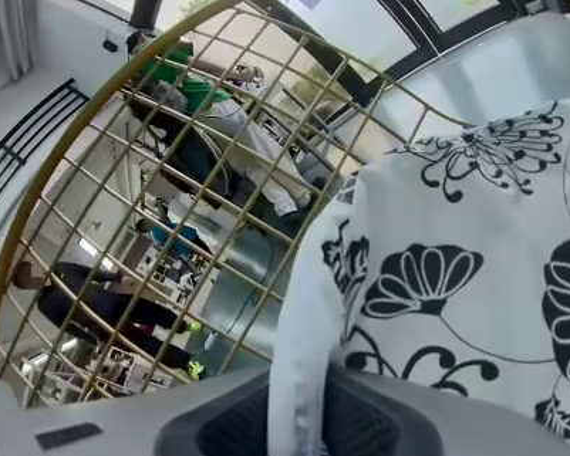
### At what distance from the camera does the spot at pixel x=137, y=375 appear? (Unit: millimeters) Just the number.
2242

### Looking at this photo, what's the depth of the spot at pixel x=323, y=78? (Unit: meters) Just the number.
1.978

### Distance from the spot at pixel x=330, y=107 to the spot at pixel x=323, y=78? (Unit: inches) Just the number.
12.5

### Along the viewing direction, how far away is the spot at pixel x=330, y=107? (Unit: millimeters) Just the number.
2205

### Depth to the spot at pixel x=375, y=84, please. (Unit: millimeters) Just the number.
1793

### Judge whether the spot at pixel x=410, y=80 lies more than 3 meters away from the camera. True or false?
false

